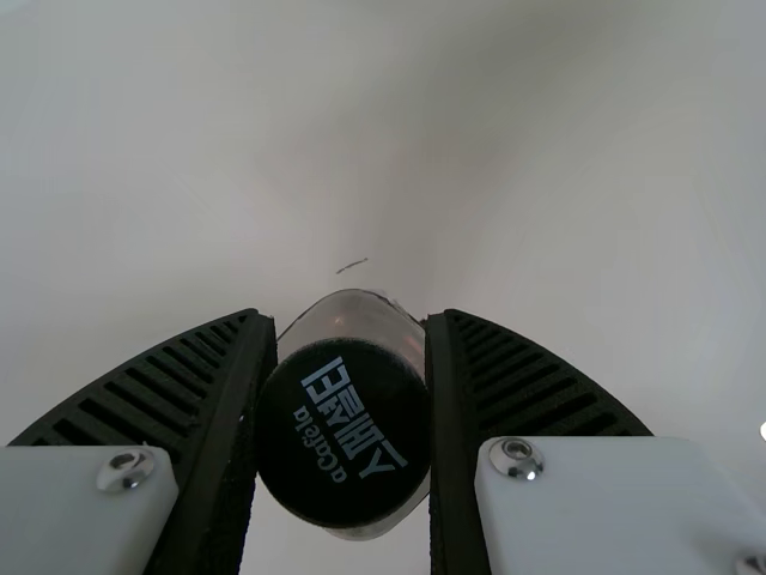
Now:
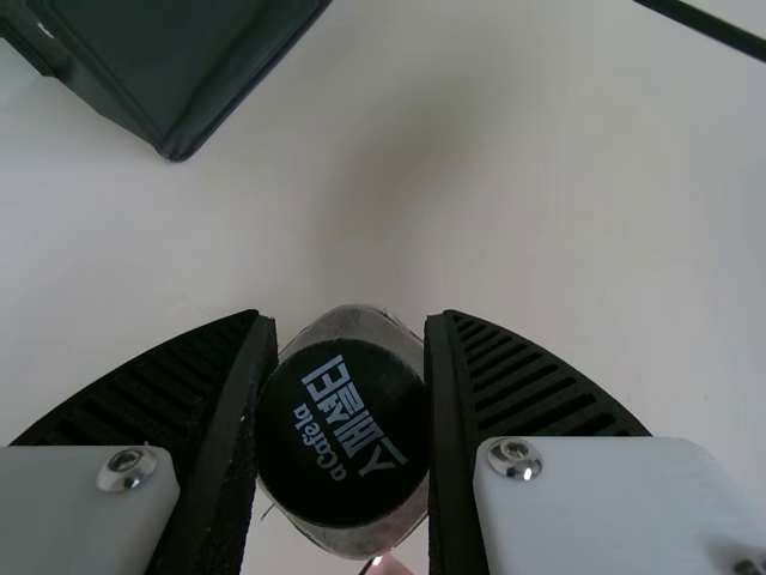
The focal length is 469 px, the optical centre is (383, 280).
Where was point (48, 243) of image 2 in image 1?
[225, 33]
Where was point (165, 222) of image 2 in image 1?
[321, 44]
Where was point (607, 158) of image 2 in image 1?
[683, 101]
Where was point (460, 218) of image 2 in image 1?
[553, 109]
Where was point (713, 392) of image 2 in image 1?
[711, 289]
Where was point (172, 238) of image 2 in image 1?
[324, 58]
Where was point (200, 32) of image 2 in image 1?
out of view
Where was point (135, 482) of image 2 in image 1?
on the gripper
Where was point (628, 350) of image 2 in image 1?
[655, 241]
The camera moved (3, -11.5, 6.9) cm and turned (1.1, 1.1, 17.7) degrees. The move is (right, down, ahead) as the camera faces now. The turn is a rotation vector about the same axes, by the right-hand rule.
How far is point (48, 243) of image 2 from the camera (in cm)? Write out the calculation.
Same point in image 1: (225, 33)
Lens distortion: small
With the camera's turn undone = (225, 33) rotated by (-1.1, -1.1, -17.7) degrees = (150, 103)
Shift in y = 103 - 243 = -140 px
Pixels from centre = 103 - 280 = -177 px
Depth = (focal length · move down - pixels from centre · move ahead) / shift = (469 · (-11.5) - (-177) · 6.9) / (-140) = (-5393.5 - (-1221.3)) / (-140) = -4172.2 / (-140) = 29.8 cm
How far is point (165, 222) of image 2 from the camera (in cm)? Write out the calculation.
Same point in image 1: (321, 44)
Lens distortion: small
With the camera's turn undone = (321, 44) rotated by (-1.1, -1.1, -17.7) degrees = (245, 85)
Shift in y = 85 - 222 = -137 px
Pixels from centre = 85 - 280 = -195 px
Depth = (focal length · move down - pixels from centre · move ahead) / shift = (469 · (-11.5) - (-195) · 6.9) / (-137) = (-5393.5 - (-1345.5)) / (-137) = -4048 / (-137) = 29.5 cm
